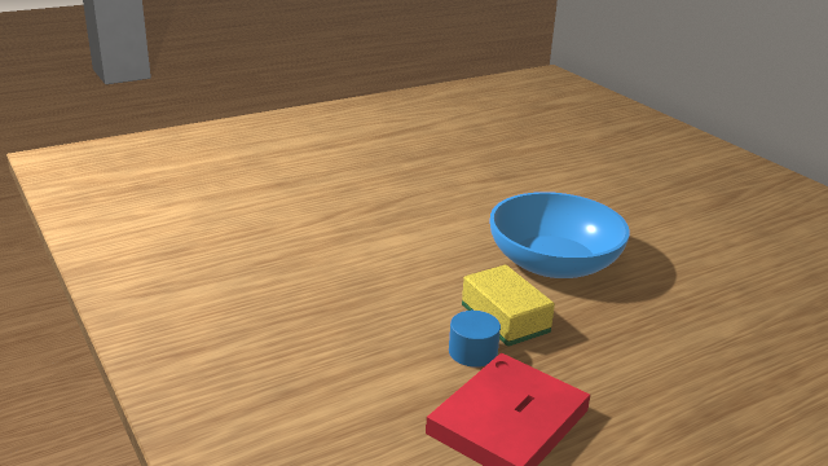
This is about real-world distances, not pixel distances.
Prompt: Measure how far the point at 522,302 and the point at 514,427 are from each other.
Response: 7 in

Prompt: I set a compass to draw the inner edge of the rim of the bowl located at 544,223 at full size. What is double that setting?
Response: 6 in

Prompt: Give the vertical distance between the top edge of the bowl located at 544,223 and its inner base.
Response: 2 in

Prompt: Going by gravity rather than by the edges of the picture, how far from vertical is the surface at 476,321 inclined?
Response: 90 deg

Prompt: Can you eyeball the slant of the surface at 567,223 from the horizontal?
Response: 46 deg

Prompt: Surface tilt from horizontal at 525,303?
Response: 1 deg

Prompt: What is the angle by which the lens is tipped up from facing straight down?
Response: 61 deg

